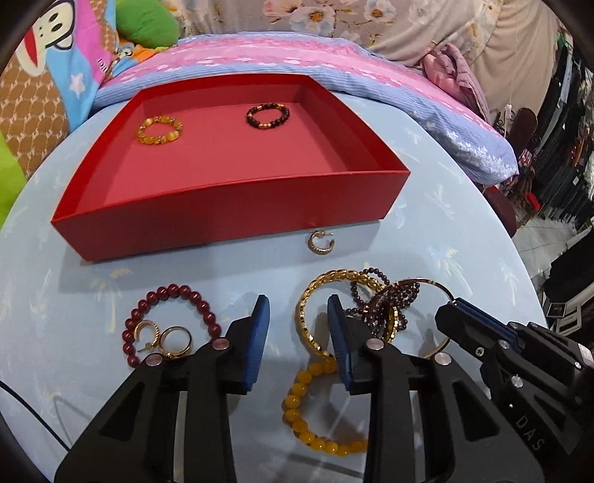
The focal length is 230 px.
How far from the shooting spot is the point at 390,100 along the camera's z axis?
1.220 ft

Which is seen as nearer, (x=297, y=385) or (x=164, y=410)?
(x=164, y=410)

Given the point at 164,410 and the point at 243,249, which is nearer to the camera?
the point at 164,410

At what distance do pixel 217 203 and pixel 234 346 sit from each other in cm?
7.3

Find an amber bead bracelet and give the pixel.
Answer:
(160, 129)

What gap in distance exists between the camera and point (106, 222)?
0.317ft

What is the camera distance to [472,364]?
0.370 ft

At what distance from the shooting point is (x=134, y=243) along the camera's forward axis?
0.119 metres

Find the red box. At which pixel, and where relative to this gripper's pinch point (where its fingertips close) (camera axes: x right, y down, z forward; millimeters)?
[230, 219], offset (-39, -47, -1)

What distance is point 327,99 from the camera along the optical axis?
8.86 inches

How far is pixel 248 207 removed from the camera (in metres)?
0.125

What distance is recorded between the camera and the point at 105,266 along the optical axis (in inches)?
4.78

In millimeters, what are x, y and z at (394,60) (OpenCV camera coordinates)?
(513, -955, 845)

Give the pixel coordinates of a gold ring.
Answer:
(177,340)

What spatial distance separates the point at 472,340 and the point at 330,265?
0.331 ft

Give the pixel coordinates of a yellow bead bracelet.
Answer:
[316, 409]

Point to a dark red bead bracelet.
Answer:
(169,320)

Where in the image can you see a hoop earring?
(146, 333)

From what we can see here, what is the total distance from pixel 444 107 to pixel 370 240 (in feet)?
1.869

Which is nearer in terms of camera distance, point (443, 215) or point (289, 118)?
point (443, 215)

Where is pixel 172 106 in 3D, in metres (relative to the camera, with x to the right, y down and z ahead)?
(-0.174, -0.187, 0.243)

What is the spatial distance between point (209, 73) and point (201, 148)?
0.249 m

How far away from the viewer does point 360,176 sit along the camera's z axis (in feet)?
0.416
